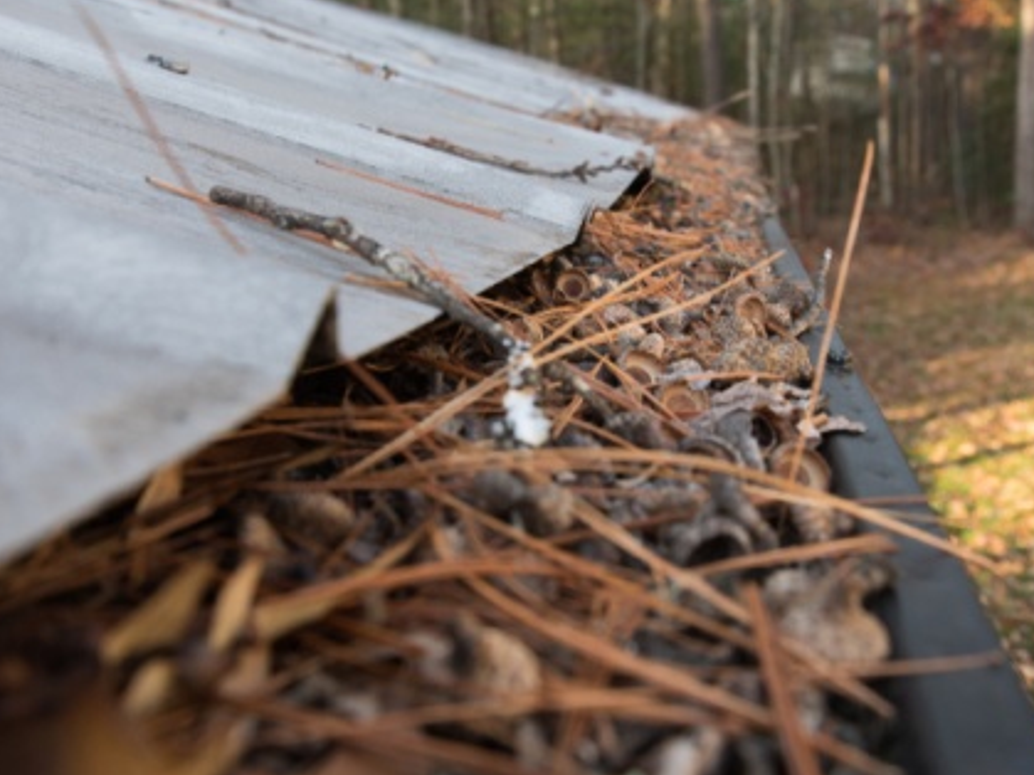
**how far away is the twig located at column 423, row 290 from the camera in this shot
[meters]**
0.280 m

